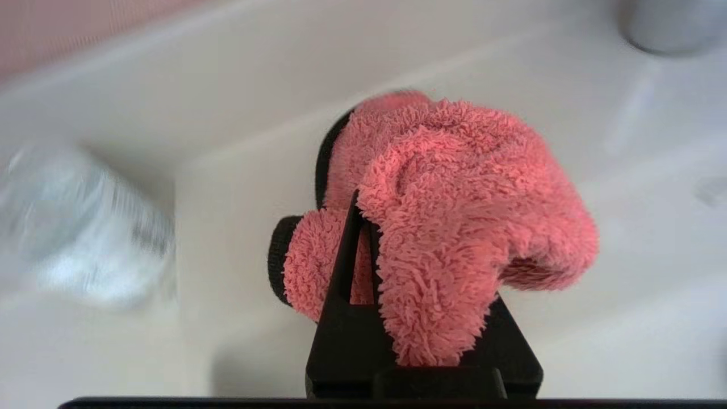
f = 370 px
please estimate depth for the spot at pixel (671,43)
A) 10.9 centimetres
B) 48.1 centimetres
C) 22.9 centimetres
C
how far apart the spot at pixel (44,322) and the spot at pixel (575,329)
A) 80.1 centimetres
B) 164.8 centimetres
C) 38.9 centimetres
C
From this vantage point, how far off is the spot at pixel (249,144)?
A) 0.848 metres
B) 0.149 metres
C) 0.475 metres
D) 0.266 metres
D
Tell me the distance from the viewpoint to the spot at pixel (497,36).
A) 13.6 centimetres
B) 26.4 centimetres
B
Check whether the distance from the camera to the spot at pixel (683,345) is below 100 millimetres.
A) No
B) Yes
A
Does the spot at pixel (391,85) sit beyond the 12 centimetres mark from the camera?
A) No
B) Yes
B
